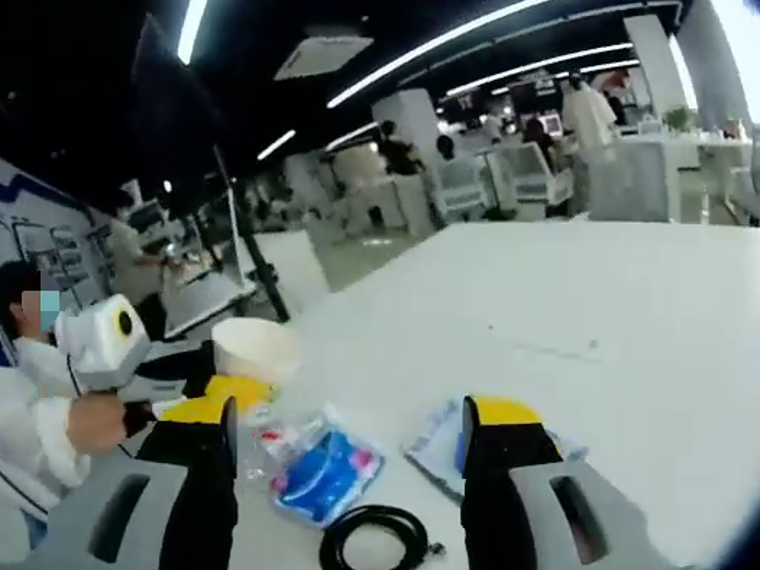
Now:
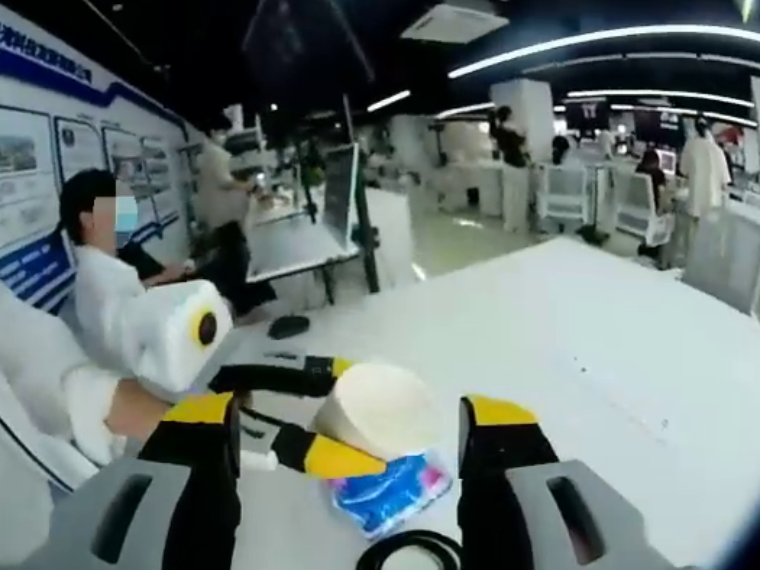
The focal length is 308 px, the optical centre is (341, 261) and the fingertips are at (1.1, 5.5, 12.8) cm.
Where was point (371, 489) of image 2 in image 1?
[308, 482]
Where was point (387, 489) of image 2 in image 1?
[323, 478]
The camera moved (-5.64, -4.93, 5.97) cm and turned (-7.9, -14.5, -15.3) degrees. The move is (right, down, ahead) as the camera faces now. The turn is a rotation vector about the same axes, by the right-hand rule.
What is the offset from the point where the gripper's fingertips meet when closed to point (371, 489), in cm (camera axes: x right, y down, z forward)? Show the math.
In image 1: (308, 482)
Lens distortion: too large to triangulate
Depth ≈ 27.8 cm
Right of the camera ≈ 3.4 cm
Down from the camera ≈ 26.1 cm
Offset = (right, down, depth) − fingertips = (3.4, 26.1, 27.8) − (1.1, 5.5, 12.8) = (2.3, 20.6, 15.0) cm
Between the fingers? no
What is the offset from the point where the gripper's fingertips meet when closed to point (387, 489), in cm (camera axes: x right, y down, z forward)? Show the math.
In image 1: (323, 478)
Lens distortion: too large to triangulate
Depth ≈ 27.7 cm
Right of the camera ≈ 5.2 cm
Down from the camera ≈ 26.1 cm
Offset = (right, down, depth) − fingertips = (5.2, 26.1, 27.7) − (1.1, 5.5, 12.8) = (4.1, 20.6, 14.9) cm
Between the fingers? no
